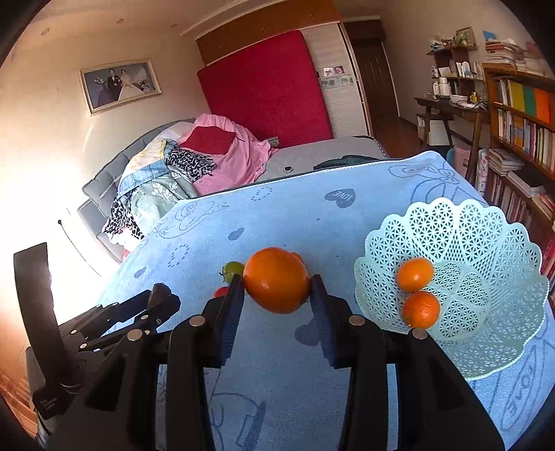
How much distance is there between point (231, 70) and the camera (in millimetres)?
2582

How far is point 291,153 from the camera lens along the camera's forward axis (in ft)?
6.684

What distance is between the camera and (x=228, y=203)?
0.534 meters

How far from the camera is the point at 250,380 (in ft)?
0.580

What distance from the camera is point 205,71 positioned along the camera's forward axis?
267.1 centimetres

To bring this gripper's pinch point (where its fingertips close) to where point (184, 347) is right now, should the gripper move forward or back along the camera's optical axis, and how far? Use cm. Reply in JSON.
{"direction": "back", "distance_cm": 6.7}

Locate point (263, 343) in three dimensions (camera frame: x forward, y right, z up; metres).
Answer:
(0.211, -0.013, -0.128)

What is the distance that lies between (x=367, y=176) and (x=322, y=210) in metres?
0.162

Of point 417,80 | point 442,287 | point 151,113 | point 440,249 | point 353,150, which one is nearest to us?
point 442,287

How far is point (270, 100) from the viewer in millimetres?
2687

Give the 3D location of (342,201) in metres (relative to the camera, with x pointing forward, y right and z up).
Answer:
(0.391, 0.128, 0.050)

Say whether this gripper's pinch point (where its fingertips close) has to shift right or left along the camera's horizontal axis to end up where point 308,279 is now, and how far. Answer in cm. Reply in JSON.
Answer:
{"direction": "right", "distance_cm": 1.9}

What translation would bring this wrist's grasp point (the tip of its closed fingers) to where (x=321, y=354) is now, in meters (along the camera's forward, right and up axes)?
(0.052, 0.045, -0.089)

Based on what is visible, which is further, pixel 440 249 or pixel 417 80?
pixel 417 80

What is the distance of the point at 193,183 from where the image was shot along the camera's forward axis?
1.197 meters

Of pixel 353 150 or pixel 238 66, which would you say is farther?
pixel 238 66

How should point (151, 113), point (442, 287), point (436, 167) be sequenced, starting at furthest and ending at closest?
point (151, 113) > point (436, 167) > point (442, 287)

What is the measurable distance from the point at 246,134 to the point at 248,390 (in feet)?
7.314

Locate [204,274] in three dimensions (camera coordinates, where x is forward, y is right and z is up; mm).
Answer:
(336, -116, -78)

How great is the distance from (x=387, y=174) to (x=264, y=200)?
0.959 feet

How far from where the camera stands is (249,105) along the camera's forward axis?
9.223ft

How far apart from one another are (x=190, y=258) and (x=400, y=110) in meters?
5.446

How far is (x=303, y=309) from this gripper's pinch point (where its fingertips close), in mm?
124

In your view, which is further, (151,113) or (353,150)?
(151,113)

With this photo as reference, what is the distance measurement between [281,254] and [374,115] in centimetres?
549.9

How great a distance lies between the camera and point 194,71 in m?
2.631

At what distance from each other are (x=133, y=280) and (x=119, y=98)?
2334mm
